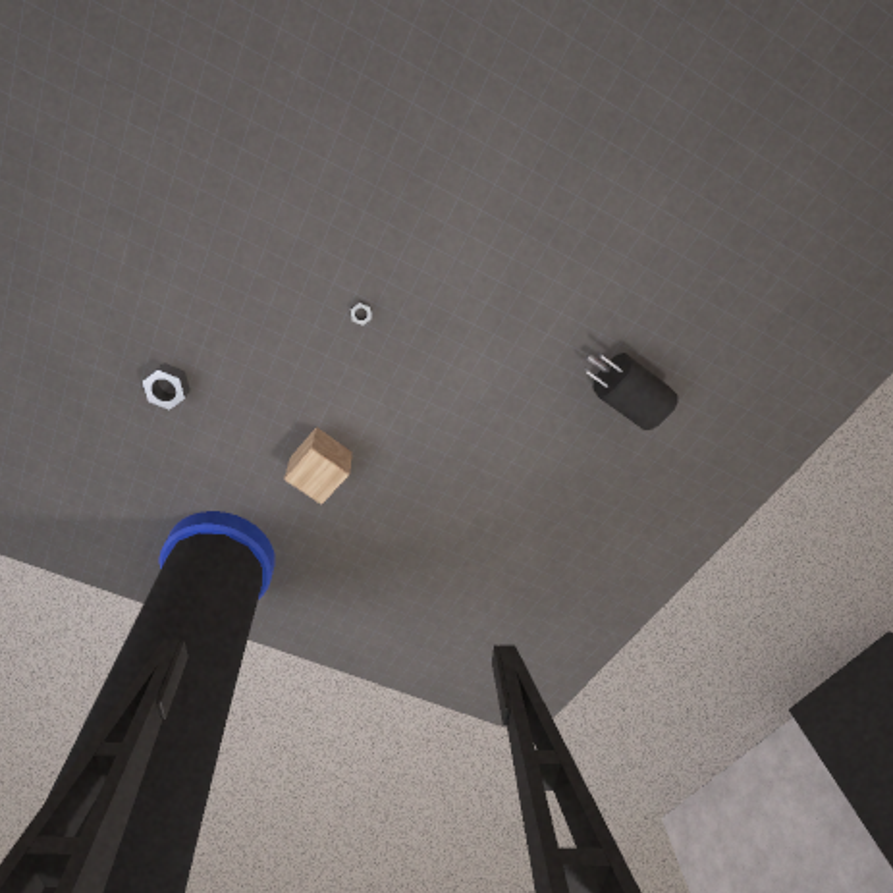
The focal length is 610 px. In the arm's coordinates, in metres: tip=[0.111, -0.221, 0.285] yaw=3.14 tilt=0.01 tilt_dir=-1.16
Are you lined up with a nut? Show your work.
Nut: pixel (365, 307)
Spot straight below the gripper: (374, 293)
Error right in the picture ≈ -0.006 m
Error up in the picture ≈ -0.007 m
Picture right, in the arm's axes = (cos(yaw), sin(yaw)) = (cos(3.14), sin(3.14)) = (-1.000, 0.002)
Picture up, in the arm's axes = (-sin(yaw), cos(yaw)) = (-0.002, -1.000)
Move = error right × picture right + error up × picture up = -0.006 × (-1.000, 0.002) + (-0.007) × (-0.002, -1.000) = (0.006, 0.007) m
Target = tip + move = (0.111, -0.221) + (0.006, 0.007) = (0.117, -0.214) m
Length of the move = √(0.006² + 0.007²) = 0.009 m
Lined up (within 0.02 m)? 0.009 < 0.02, so yes
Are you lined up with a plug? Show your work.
Plug: pixel (633, 390)
Spot straight below the gripper: (374, 293)
Error right in the picture ≈ 0.165 m
Error up in the picture ≈ -0.051 m
Picture right, in the arm's axes = (cos(yaw), sin(yaw)) = (cos(3.14), sin(3.14)) = (-1.000, 0.002)
Picture up, in the arm's axes = (-sin(yaw), cos(yaw)) = (-0.002, -1.000)
Move = error right × picture right + error up × picture up = 0.165 × (-1.000, 0.002) + (-0.051) × (-0.002, -1.000) = (-0.165, 0.051) m
Target = tip + move = (0.111, -0.221) + (-0.165, 0.051) = (-0.054, -0.170) m
Length of the move = √((-0.165)² + 0.051²) = 0.173 m
Lined up (within 0.02 m)? 0.173 ≥ 0.02, so no
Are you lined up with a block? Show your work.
Block: pixel (319, 465)
Spot straight below the gripper: (374, 293)
Error right in the picture ≈ -0.038 m
Error up in the picture ≈ -0.110 m
Picture right, in the arm's axes = (cos(yaw), sin(yaw)) = (cos(3.14), sin(3.14)) = (-1.000, 0.002)
Picture up, in the arm's axes = (-sin(yaw), cos(yaw)) = (-0.002, -1.000)
Move = error right × picture right + error up × picture up = -0.038 × (-1.000, 0.002) + (-0.110) × (-0.002, -1.000) = (0.038, 0.110) m
Target = tip + move = (0.111, -0.221) + (0.038, 0.110) = (0.149, -0.111) m
Length of the move = √(0.038² + 0.110²) = 0.116 m
Lined up (within 0.02 m)? 0.116 ≥ 0.02, so no
